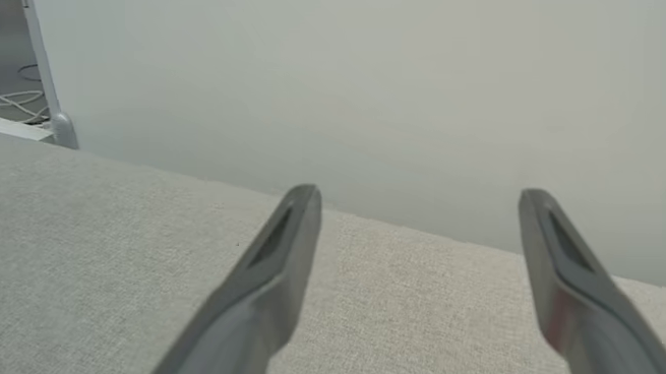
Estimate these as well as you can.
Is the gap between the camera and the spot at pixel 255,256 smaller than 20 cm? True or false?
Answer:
true
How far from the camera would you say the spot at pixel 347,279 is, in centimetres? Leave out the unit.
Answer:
40.3
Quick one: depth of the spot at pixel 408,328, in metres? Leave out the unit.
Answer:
0.360
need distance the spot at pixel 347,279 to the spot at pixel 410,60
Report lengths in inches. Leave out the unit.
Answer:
12.1
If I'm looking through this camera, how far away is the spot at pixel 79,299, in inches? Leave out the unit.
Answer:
14.8
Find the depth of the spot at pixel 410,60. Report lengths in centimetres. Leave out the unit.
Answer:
59.2
